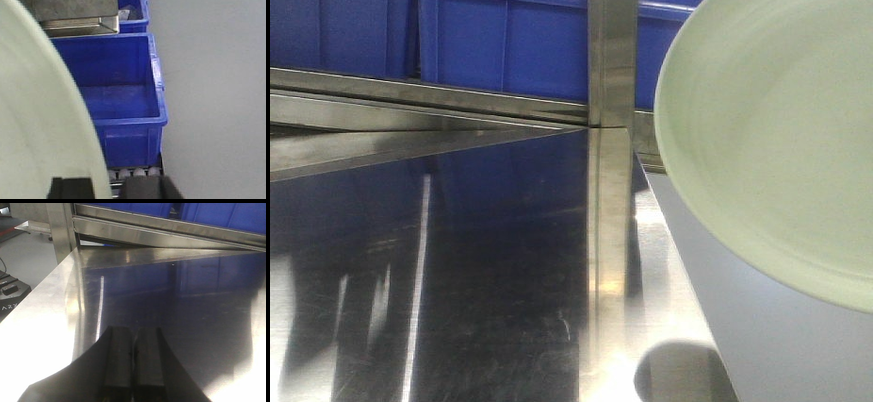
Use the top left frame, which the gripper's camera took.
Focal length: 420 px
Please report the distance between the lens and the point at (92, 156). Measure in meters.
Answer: around 0.113 meters
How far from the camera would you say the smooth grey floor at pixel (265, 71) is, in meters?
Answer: around 1.506 meters
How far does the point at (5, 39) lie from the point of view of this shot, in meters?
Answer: around 0.128 meters
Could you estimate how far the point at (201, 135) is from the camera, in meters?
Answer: around 1.337 meters
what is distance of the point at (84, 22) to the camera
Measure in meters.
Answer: around 0.662 meters
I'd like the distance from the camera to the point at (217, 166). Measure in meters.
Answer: around 1.251 meters
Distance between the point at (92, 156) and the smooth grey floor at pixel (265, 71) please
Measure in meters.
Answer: around 1.475 meters
